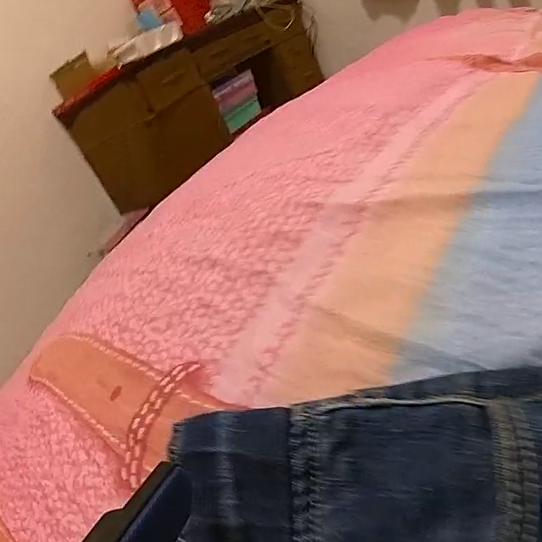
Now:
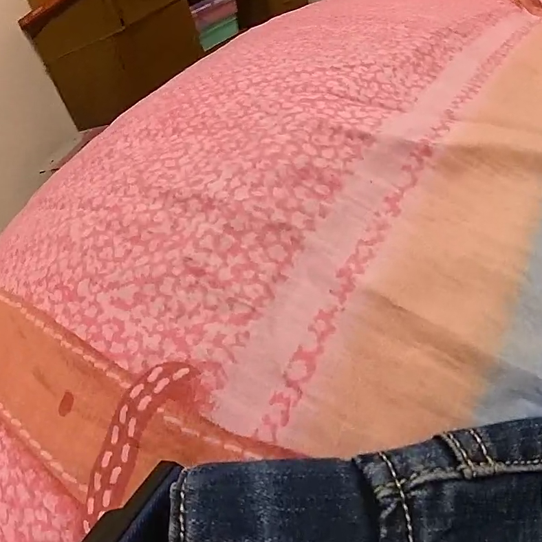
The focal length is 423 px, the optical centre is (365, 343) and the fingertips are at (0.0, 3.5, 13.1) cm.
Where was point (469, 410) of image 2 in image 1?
[380, 375]
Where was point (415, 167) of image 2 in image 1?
[355, 221]
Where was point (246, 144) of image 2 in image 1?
[239, 221]
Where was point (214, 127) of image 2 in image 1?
[220, 212]
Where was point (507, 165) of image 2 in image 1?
[425, 207]
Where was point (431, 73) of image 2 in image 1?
[378, 148]
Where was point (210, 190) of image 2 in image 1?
[214, 254]
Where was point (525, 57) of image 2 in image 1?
[462, 117]
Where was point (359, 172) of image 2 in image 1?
[315, 230]
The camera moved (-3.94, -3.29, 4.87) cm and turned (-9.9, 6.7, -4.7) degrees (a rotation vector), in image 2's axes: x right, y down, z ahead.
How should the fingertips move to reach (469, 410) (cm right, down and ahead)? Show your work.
Same point in image 1: (380, 375)
Lens distortion: small
With the camera's turn undone = (380, 375) rotated by (9.9, -6.7, 4.7) degrees = (331, 301)
Shift in x = 331 - 469 = -138 px
Pixels from centre = 331 - 365 = -34 px
Depth = (focal length * move right - pixels from centre * move ahead) / shift = (423 * (-3.94) - (-34) * 4.87) / (-138) = (-1666.62 - (-165.58)) / (-138) = -1501.04 / (-138) = 10.9 cm
Right of the camera = (x - centre x) * depth / focal length = (469 - 365) * 10.9 / 423 = 2.7 cm
Down from the camera = (y - centre y) * depth / focal length = (410 - 343) * 10.9 / 423 = 1.7 cm
Offset = (right, down, depth) - fingertips = (2.7, 1.7, 10.9) - (0.0, 3.5, 13.1) = (2.7, -1.8, -2.2) cm
Is that point where the fingertips would close? no
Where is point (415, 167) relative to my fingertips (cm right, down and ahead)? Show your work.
Same point in image 1: (355, 221)
Lens distortion: significant, but it mostly cancels in the depth
With the camera's turn undone = (355, 221) rotated by (9.9, -6.7, 4.7) degrees = (317, 133)
Shift in x = 317 - 415 = -98 px
Pixels from centre = 317 - 365 = -48 px
Depth = (focal length * move right - pixels from centre * move ahead) / shift = (423 * (-3.94) - (-48) * 4.87) / (-98) = (-1666.62 - (-233.76)) / (-98) = -1432.86 / (-98) = 14.6 cm
Right of the camera: about 1.8 cm
Down from the camera: about -6.6 cm
Offset = (right, down, depth) - fingertips = (1.8, -6.6, 14.6) - (0.0, 3.5, 13.1) = (1.8, -10.1, 1.5) cm
Is that point where the fingertips would close? no
